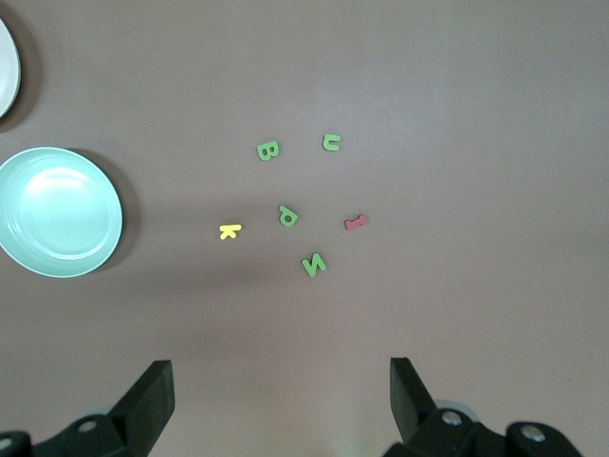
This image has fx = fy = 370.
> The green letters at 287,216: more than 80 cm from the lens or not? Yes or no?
no
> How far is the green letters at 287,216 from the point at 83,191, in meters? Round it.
0.32 m
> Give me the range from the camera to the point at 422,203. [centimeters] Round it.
58 cm
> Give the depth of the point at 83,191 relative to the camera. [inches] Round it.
22 in
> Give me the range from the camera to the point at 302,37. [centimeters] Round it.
53 cm
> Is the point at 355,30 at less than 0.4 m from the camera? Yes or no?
no
